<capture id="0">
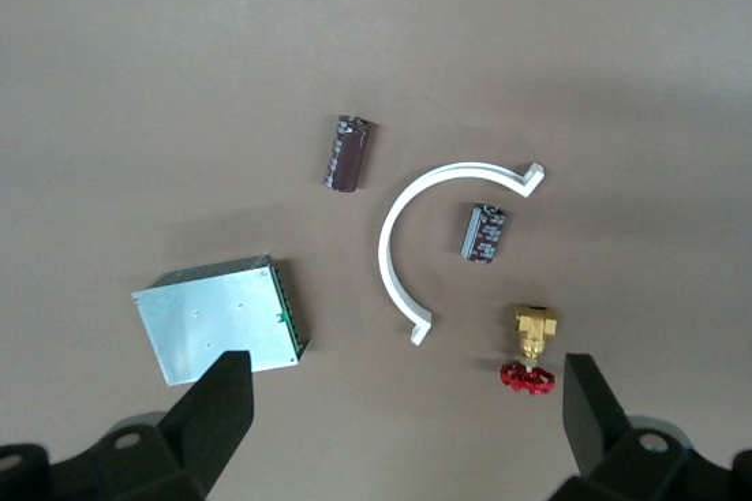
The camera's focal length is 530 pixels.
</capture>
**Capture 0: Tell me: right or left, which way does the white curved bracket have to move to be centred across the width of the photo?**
left

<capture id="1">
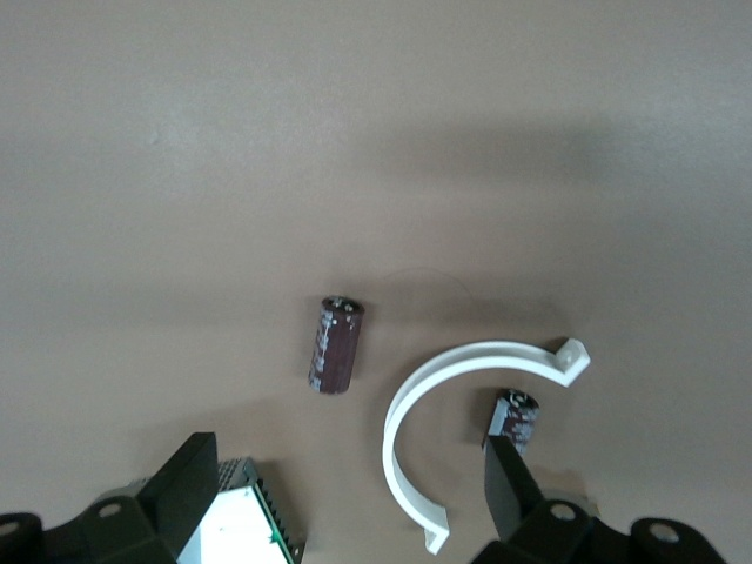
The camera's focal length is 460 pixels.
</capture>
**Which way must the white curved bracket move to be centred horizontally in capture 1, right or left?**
left

